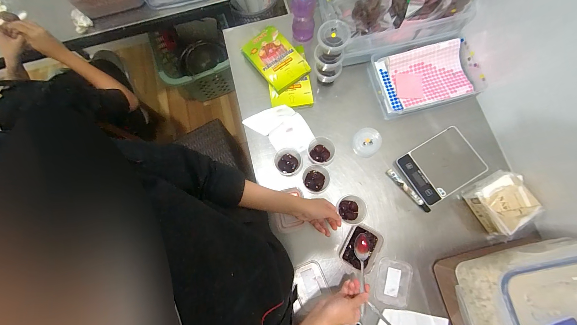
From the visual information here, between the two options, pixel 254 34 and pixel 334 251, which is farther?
pixel 254 34

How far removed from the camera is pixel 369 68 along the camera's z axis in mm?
723

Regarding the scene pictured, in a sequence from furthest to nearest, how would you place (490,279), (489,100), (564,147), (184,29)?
1. (184,29)
2. (489,100)
3. (564,147)
4. (490,279)

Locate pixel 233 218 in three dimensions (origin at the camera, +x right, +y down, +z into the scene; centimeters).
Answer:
(-10.6, 10.8, 46.8)

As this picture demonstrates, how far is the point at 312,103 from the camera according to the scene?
710 millimetres

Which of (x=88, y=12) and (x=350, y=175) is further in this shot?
(x=88, y=12)

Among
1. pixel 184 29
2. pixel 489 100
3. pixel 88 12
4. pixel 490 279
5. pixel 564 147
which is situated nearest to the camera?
pixel 490 279

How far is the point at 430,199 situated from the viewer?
2.089ft

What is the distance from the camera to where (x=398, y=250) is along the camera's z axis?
62.3 centimetres

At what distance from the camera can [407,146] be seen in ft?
2.231

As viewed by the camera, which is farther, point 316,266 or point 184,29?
point 184,29

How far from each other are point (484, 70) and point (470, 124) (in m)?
0.154

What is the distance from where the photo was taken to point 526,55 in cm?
62.0

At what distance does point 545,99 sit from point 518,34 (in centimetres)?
18.4

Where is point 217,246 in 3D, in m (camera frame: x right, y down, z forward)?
(-0.127, 0.150, 0.434)

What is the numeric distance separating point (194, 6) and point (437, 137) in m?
0.853

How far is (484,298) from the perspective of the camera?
1.419 ft

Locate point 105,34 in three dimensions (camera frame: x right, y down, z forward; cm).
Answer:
(-62.0, -43.2, 82.4)

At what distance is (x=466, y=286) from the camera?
464 mm

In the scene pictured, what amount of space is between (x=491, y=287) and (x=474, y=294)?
0.106 ft

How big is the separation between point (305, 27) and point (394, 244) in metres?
0.658

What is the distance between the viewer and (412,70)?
721mm

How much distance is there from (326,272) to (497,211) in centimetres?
43.5
